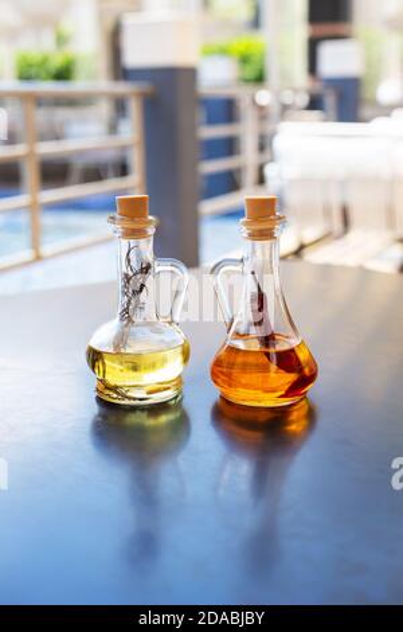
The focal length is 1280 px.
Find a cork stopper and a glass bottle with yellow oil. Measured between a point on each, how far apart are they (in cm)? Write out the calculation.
Cork stopper: pixel (133, 217), depth ≈ 103.4 cm
Glass bottle with yellow oil: pixel (139, 324), depth ≈ 106.3 cm
Difference in the image plane ≈ 8.7 cm
Depth difference = 106.3 - 103.4 = 2.9 cm
Total distance = √(difference in the image plane² + depth difference²) = √(8.7² + 2.9²) = 9.2 cm
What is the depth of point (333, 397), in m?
1.072
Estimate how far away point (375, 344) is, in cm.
123.0
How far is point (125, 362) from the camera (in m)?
1.043
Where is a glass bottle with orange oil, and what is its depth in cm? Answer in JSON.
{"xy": [259, 322], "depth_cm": 105.1}
